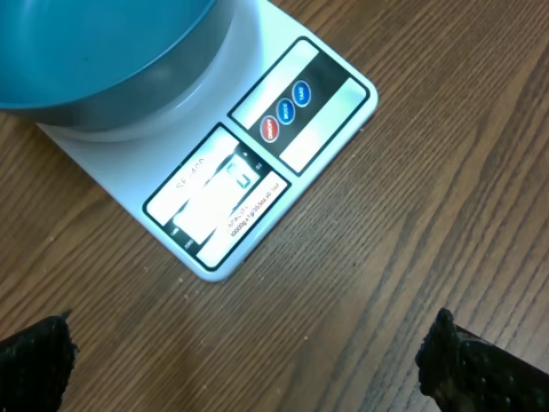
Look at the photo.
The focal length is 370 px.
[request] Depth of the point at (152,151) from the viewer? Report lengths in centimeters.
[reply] It's about 21.1 cm away.
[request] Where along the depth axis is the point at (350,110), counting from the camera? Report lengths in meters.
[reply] About 0.220 m.
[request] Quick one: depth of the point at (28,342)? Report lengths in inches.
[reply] I'd estimate 3.0 in.
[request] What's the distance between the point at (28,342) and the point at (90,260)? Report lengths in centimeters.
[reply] Around 15.8 cm.
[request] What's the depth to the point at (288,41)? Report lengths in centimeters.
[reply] Around 22.3 cm.
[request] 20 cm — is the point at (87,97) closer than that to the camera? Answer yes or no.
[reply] yes
